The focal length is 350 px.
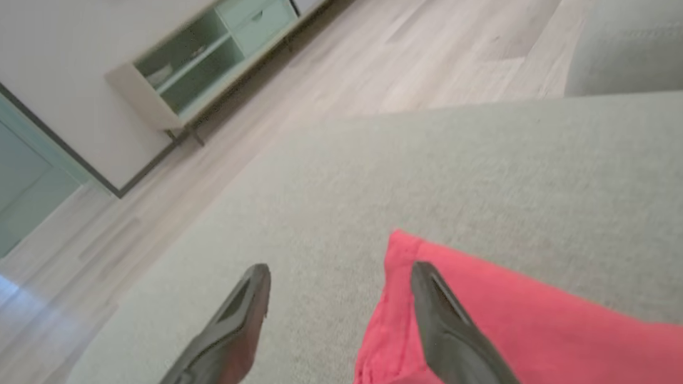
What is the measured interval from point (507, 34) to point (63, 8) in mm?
1943

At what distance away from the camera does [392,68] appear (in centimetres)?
149.2

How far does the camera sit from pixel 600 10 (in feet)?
1.476

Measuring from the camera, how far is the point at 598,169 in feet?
0.708

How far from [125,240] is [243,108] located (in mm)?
959

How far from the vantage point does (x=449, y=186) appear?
0.264 meters

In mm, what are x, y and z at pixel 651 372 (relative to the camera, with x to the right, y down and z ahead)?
(92, 53, 96)

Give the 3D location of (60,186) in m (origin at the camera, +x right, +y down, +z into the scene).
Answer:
(-1.983, -0.043, 2.434)

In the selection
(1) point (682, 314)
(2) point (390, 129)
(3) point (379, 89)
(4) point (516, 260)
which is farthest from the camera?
(3) point (379, 89)

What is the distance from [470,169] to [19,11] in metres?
2.192

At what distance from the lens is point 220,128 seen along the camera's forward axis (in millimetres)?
2021

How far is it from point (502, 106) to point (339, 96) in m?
1.270

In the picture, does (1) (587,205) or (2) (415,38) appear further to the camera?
(2) (415,38)

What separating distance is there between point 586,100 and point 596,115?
0.095ft

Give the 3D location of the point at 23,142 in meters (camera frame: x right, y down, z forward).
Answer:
(-2.097, -0.333, 2.286)

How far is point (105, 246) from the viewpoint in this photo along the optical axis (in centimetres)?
156.6

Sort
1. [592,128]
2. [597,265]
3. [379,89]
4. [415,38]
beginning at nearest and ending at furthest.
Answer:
[597,265] < [592,128] < [379,89] < [415,38]

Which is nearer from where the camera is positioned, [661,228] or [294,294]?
[661,228]

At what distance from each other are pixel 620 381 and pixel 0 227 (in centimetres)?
314.7

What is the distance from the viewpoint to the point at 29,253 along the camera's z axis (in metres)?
2.069

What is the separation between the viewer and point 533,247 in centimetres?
19.1

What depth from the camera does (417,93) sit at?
1244 mm

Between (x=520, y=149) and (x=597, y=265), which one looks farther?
(x=520, y=149)
